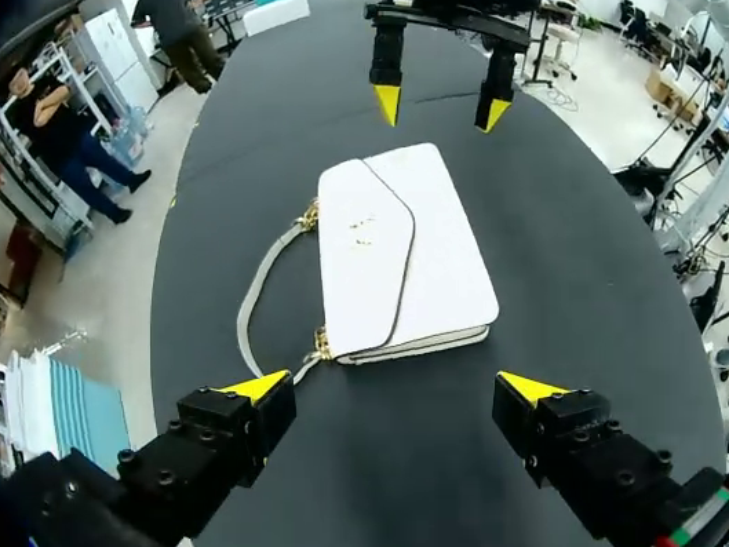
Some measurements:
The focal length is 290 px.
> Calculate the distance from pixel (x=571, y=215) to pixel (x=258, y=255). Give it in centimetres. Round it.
39
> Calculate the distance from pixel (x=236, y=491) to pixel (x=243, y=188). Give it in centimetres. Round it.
40
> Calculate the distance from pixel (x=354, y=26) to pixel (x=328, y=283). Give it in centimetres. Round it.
95
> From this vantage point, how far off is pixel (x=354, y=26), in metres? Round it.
0.71
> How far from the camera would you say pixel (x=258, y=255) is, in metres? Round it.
0.34
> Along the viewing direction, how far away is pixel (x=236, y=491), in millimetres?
219
